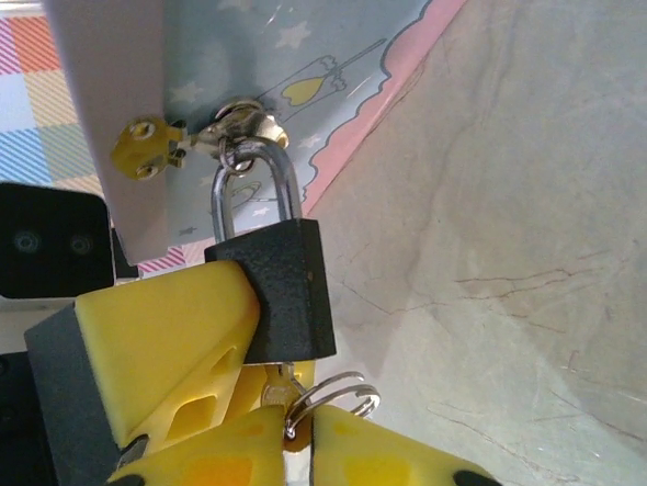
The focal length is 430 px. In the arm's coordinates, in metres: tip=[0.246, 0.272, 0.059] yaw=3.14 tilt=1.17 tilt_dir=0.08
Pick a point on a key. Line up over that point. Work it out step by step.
Key: pixel (276, 386)
Spot straight below the gripper: (472, 362)
Gap right in the image ≈ -0.008 m
Gap up in the image ≈ 0.005 m, ignoring height (the point only appears below the landing spot because of the viewpoint)
Image right, in the arm's axes = (cos(yaw), sin(yaw)) = (cos(3.14), sin(3.14)) = (-1.000, 0.002)
Image up, in the arm's axes = (-sin(yaw), cos(yaw)) = (-0.002, -1.000)
Move = gap right × image right + gap up × image up = -0.008 × (-1.000, 0.002) + 0.005 × (-0.002, -1.000) = (0.008, -0.005) m
Target = tip + move = (0.246, 0.272) + (0.008, -0.005) = (0.254, 0.267) m
Length of the move = √(0.008² + (-0.005)²) = 0.009 m
Lined up before the move (within 0.02 m)? 0.009 < 0.02, so yes
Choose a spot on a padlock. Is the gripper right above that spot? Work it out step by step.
Padlock: pixel (280, 287)
Spot straight below the gripper: (472, 362)
Gap right in the image ≈ -0.011 m
Gap up in the image ≈ 0.029 m
Image right, in the arm's axes = (cos(yaw), sin(yaw)) = (cos(3.14), sin(3.14)) = (-1.000, 0.002)
Image up, in the arm's axes = (-sin(yaw), cos(yaw)) = (-0.002, -1.000)
Move = gap right × image right + gap up × image up = -0.011 × (-1.000, 0.002) + 0.029 × (-0.002, -1.000) = (0.011, -0.029) m
Target = tip + move = (0.246, 0.272) + (0.011, -0.029) = (0.257, 0.243) m
Length of the move = √(0.011² + (-0.029)²) = 0.031 m
Lined up (within 0.02 m)? 0.031 ≥ 0.02, so no
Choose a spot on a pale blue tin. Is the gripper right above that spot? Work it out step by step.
Pale blue tin: pixel (307, 56)
Spot straight below the gripper: (472, 362)
Gap right in the image ≈ -0.032 m
Gap up in the image ≈ 0.070 m
Image right, in the arm's axes = (cos(yaw), sin(yaw)) = (cos(3.14), sin(3.14)) = (-1.000, 0.002)
Image up, in the arm's axes = (-sin(yaw), cos(yaw)) = (-0.002, -1.000)
Move = gap right × image right + gap up × image up = -0.032 × (-1.000, 0.002) + 0.070 × (-0.002, -1.000) = (0.032, -0.070) m
Target = tip + move = (0.246, 0.272) + (0.032, -0.070) = (0.278, 0.202) m
Length of the move = √(0.032² + (-0.070)²) = 0.077 m
Lined up (within 0.02 m)? 0.077 ≥ 0.02, so no
